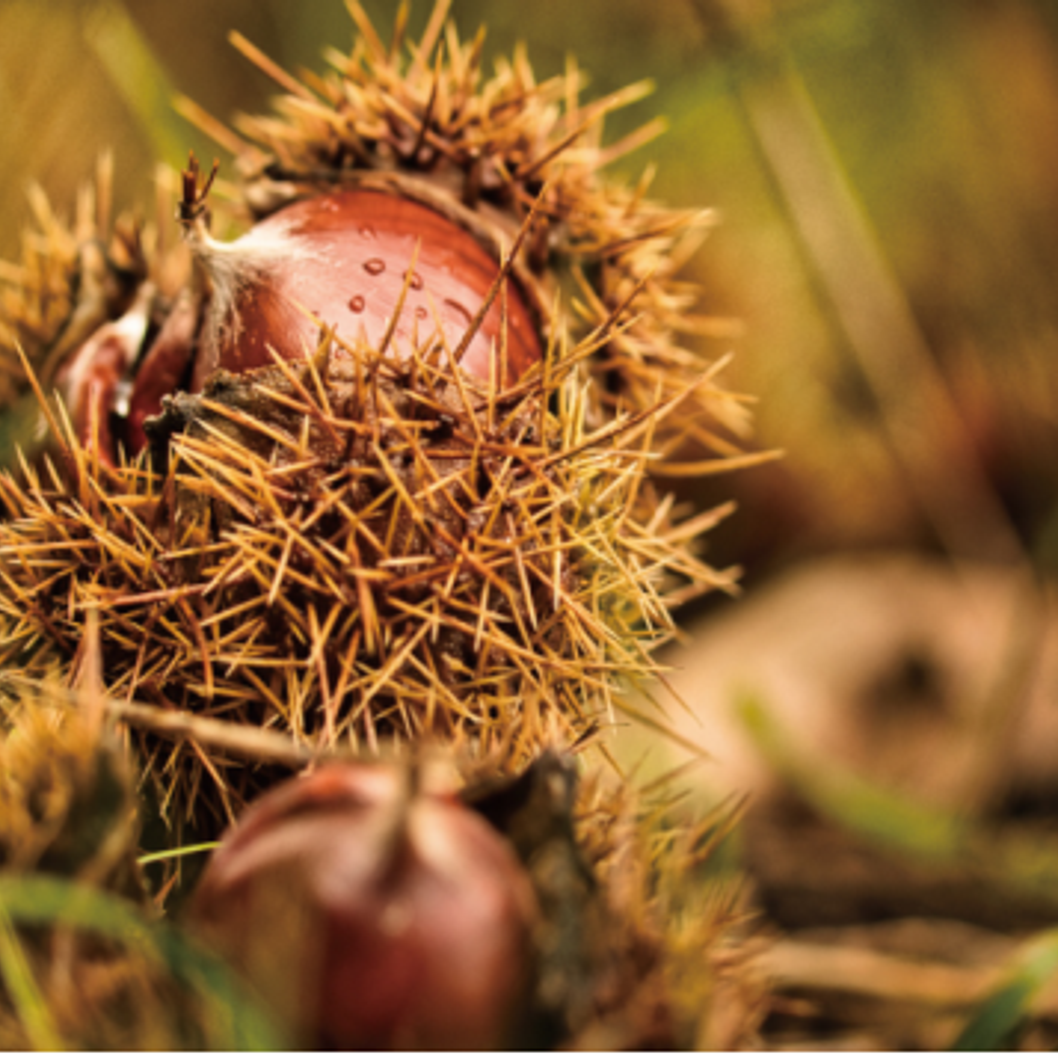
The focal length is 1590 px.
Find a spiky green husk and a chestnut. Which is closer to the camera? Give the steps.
Spiky green husk: pixel (354, 558), depth ≈ 14.3 cm
Chestnut: pixel (374, 914), depth ≈ 11.6 cm
Depths: 11.6 < 14.3
Answer: chestnut
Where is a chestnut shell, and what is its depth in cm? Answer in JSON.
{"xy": [363, 285], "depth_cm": 15.3}
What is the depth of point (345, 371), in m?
0.147
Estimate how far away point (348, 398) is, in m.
0.146
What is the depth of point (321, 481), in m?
0.143
